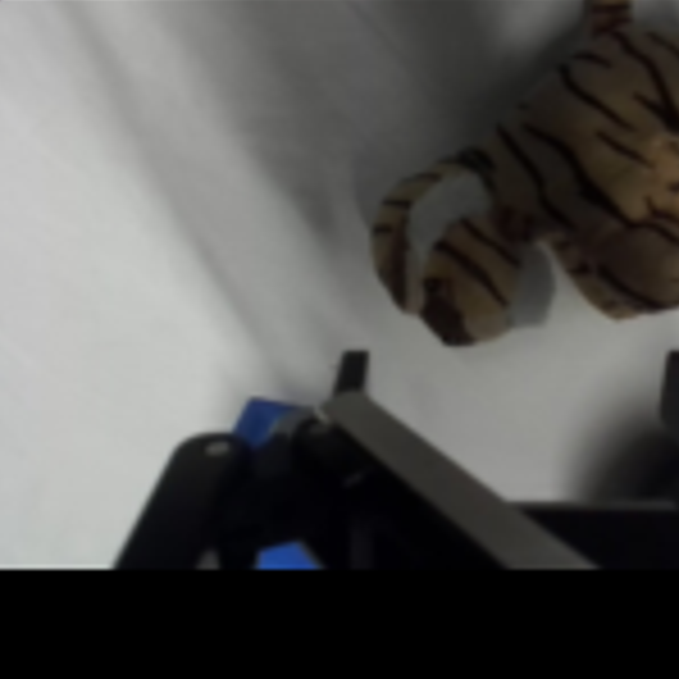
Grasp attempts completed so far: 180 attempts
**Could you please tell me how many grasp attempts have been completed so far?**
180 attempts

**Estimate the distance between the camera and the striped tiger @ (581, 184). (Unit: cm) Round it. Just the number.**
15

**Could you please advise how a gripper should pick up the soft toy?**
Close the gripper gently around its body, since it is soft and will squash easily.

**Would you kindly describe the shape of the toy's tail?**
The tail is long, thin and curved.

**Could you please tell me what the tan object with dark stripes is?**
A plush tiger

